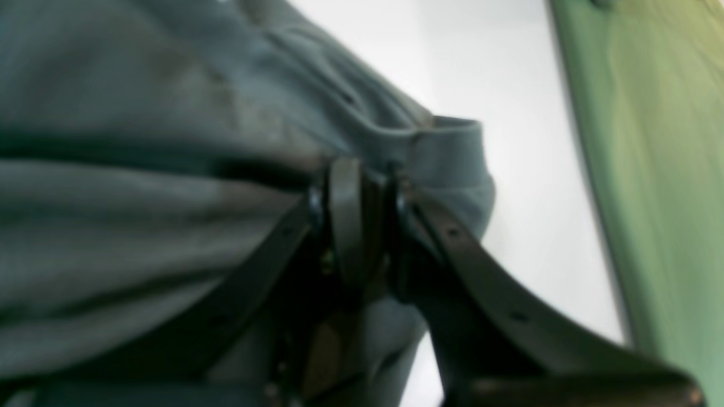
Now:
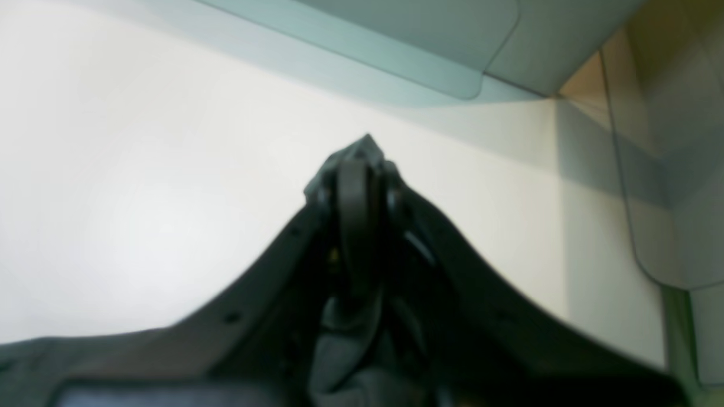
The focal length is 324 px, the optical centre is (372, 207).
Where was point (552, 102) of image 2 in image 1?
out of view
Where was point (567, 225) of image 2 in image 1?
out of view
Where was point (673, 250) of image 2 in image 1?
out of view
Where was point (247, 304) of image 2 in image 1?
on the gripper
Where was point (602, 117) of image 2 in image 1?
out of view
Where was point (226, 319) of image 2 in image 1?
on the gripper
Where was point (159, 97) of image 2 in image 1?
out of view
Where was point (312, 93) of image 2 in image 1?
out of view
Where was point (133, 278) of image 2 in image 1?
out of view
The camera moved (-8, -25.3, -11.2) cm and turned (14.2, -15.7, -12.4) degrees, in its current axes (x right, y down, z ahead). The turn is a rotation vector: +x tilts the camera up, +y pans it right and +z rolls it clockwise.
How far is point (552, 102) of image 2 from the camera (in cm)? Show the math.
Match in image 1: out of view, so can't triangulate
Depth ≈ 43.9 cm
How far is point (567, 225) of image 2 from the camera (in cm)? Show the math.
Match in image 1: out of view, so can't triangulate
Depth ≈ 36.2 cm
